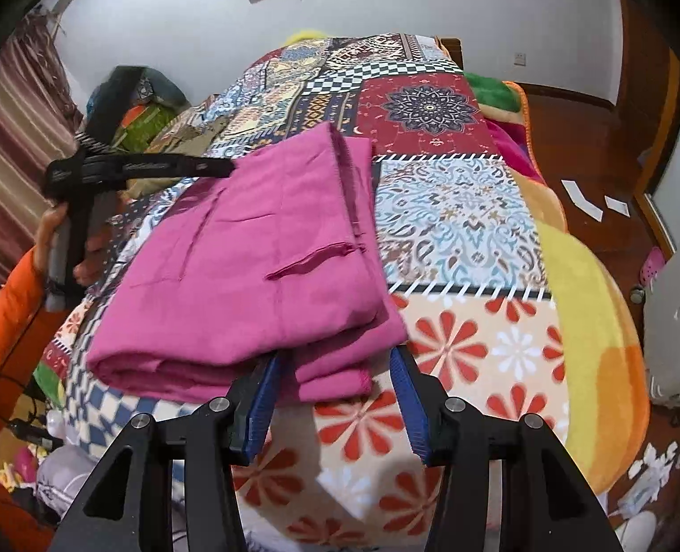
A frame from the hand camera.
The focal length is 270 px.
I need to know which is nearer the camera, pixel (526,349) or the patchwork bedspread at (458,214).
A) pixel (526,349)
B) the patchwork bedspread at (458,214)
A
I need to know which is nearer the camera, pixel (329,100) or pixel (187,297).
A) pixel (329,100)
B) pixel (187,297)
B
I need to know which is nearer the camera, pixel (399,403) or pixel (432,152).
A) pixel (432,152)
B) pixel (399,403)
B
I need to know which is nearer the camera, pixel (217,169) or pixel (390,468).
A) pixel (217,169)
B) pixel (390,468)
B
What's the as-the-crow-flies distance from the patchwork bedspread at (458,214) to pixel (432,152)?
A) 102 mm
B) 55 mm
A
